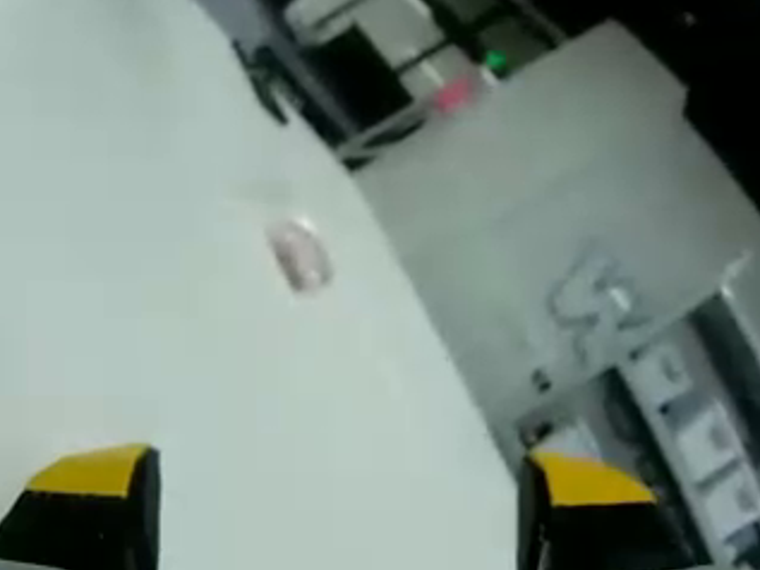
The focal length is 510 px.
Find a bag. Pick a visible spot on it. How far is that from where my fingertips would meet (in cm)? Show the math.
Where the fingertips would meet: pixel (367, 432), depth ≈ 12.8 cm
Bag: pixel (296, 255), depth ≈ 44.3 cm
Ahead = object depth − fingertip depth = 44.3 − 12.8 = 31.5 cm
Right of the fingertips ≈ -3.7 cm
Down from the fingertips ≈ -3.0 cm
Straight-line distance = √(ahead² + right² + down²) = √(31.5² + (-3.7)² + (-3.0)²) = 31.9 cm
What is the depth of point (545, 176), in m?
2.696
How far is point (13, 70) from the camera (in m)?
0.221
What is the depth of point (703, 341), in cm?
200.1
